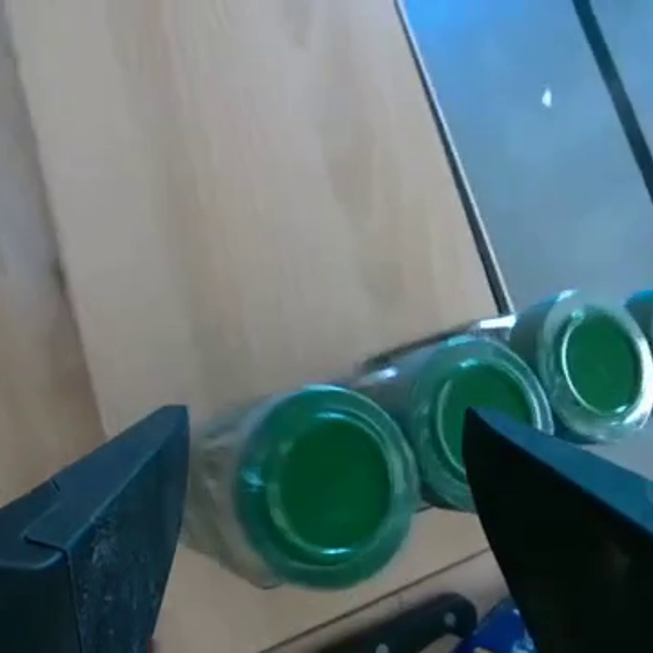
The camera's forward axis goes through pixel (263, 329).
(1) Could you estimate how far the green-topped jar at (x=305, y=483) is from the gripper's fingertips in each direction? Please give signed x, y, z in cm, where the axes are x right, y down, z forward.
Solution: (-0.3, 1.6, 2.2)
